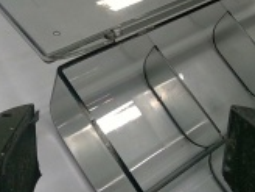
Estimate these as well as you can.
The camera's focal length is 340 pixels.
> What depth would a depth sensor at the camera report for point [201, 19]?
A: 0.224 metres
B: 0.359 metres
A
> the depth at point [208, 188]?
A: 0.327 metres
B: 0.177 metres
B
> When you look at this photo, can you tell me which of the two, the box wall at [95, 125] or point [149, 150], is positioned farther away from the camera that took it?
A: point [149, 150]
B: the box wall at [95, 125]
A
